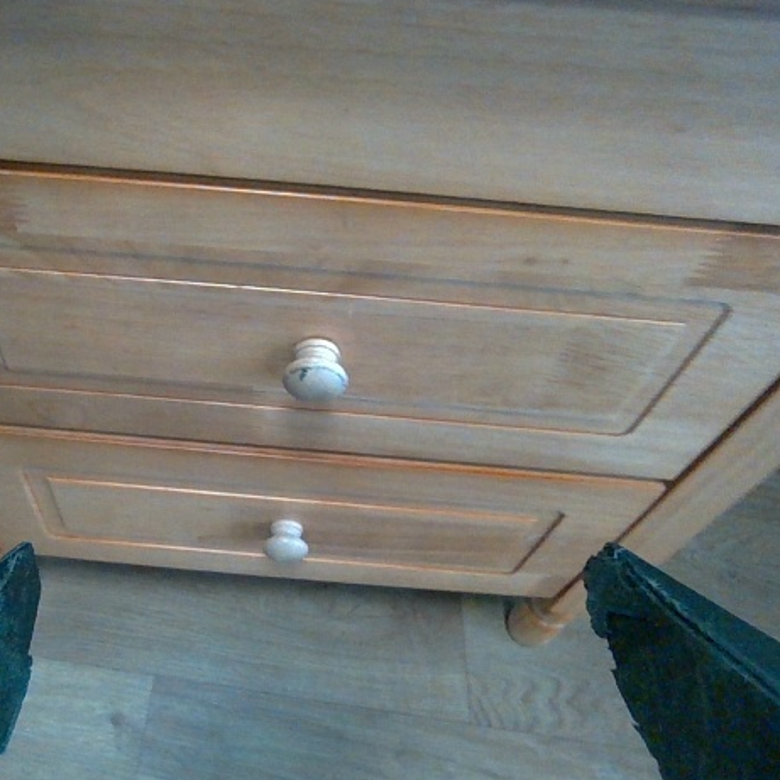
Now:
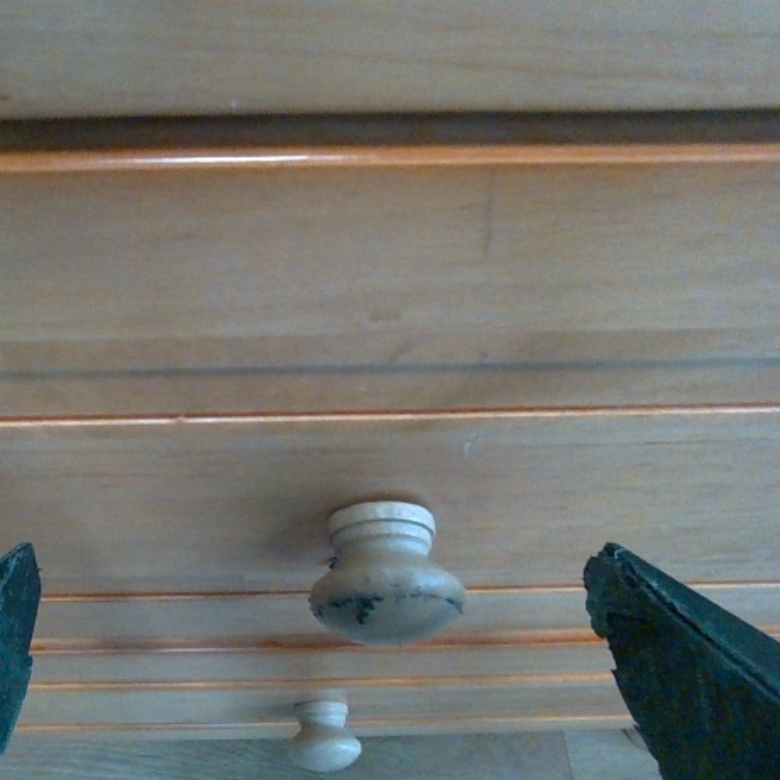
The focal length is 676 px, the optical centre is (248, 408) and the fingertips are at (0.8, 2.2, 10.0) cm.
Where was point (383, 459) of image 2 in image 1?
[315, 315]
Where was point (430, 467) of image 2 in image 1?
[336, 322]
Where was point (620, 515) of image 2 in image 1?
[423, 362]
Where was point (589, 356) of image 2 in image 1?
[388, 271]
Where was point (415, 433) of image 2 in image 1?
[328, 302]
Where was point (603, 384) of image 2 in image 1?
[398, 286]
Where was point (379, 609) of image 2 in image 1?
[309, 374]
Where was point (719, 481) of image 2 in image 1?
[458, 344]
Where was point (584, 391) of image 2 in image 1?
[391, 289]
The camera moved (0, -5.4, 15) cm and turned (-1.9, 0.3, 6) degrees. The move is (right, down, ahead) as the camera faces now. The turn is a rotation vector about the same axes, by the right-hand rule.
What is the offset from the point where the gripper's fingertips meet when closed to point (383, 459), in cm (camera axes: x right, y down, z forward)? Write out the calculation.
In image 1: (315, 315)
Lens distortion: small
Without the rotation = (315, 315) rotated by (1.9, -0.3, -6) degrees = (300, 286)
Shift in y = 286 - 459 = -173 px
Pixels from centre = 286 - 408 = -122 px
Depth = (focal length * move down - pixels from centre * move ahead) / shift = (676 * (-5.4) - (-122) * 15) / (-173) = (-3650.4 - (-1830)) / (-173) = -1820.4 / (-173) = 10.5 cm
Right of the camera = (x - centre x) * depth / focal length = (383 - 248) * 10.5 / 676 = 2.1 cm
Down from the camera = (y - centre y) * depth / focal length = (459 - 408) * 10.5 / 676 = 0.8 cm
From the fingertips = (right, down, depth) - fingertips = (2.1, 0.8, 10.5) - (0.8, 2.2, 10.0) = (1.3, -1.4, 0.5) cm
If I closed now, would that point be between the fingertips? maybe
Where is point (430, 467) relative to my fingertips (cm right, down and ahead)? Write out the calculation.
In image 1: (336, 322)
Lens distortion: small
Without the rotation = (336, 322) rotated by (1.9, -0.3, -6) degrees = (322, 291)
Shift in y = 291 - 467 = -176 px
Pixels from centre = 291 - 408 = -117 px
Depth = (focal length * move down - pixels from centre * move ahead) / shift = (676 * (-5.4) - (-117) * 15) / (-176) = (-3650.4 - (-1755)) / (-176) = -1895.4 / (-176) = 10.8 cm
Right of the camera = (x - centre x) * depth / focal length = (430 - 248) * 10.8 / 676 = 2.9 cm
Down from the camera = (y - centre y) * depth / focal length = (467 - 408) * 10.8 / 676 = 0.9 cm
From the fingertips = (right, down, depth) - fingertips = (2.9, 0.9, 10.8) - (0.8, 2.2, 10.0) = (2.1, -1.3, 0.8) cm
If I closed now, would that point be between the fingertips? maybe
